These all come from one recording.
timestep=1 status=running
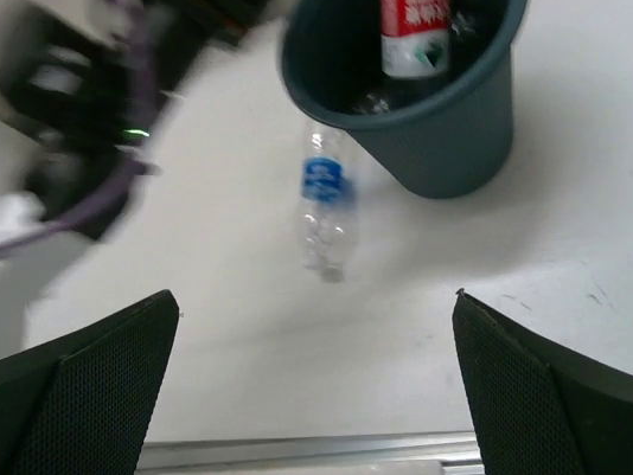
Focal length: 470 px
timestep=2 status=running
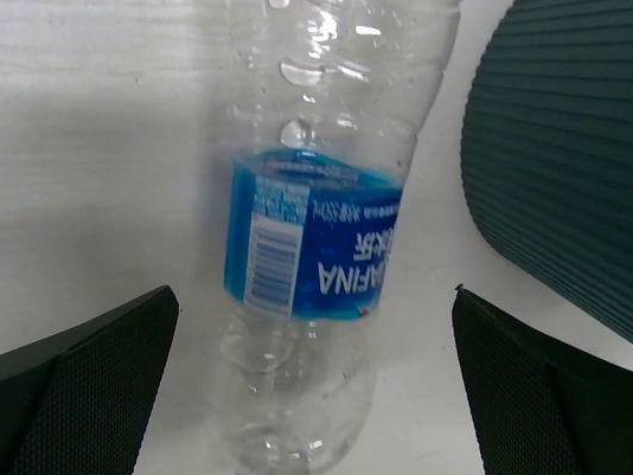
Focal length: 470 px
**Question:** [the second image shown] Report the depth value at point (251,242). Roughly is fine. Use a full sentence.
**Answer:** The distance from the camera to point (251,242) is 136 mm.

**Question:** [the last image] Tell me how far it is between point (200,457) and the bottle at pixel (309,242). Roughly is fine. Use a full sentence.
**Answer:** The distance from point (200,457) to the bottle at pixel (309,242) is 146 mm.

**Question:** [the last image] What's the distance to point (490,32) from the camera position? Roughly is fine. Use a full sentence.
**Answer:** The camera is separated from point (490,32) by 196 mm.

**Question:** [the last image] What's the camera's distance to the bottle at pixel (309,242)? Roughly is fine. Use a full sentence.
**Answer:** From the lens, the bottle at pixel (309,242) is about 133 mm away.

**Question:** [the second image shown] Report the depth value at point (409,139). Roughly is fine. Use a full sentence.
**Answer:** Point (409,139) is at a depth of 200 mm.

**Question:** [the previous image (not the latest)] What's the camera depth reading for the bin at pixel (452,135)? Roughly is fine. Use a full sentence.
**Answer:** Along the camera's viewing axis, the bin at pixel (452,135) is 409 mm out.

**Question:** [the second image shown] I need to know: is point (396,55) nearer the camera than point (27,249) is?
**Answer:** nope

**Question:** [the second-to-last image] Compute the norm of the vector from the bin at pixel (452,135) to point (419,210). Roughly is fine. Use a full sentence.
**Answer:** As the crow flies, the bin at pixel (452,135) to point (419,210) is 204 mm.

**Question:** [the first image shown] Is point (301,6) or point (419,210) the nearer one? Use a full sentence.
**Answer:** Depth-wise, of point (301,6) and point (419,210), the nearer is point (301,6).

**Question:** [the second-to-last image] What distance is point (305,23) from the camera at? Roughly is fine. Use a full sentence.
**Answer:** The distance between the lens and point (305,23) is 458 mm.

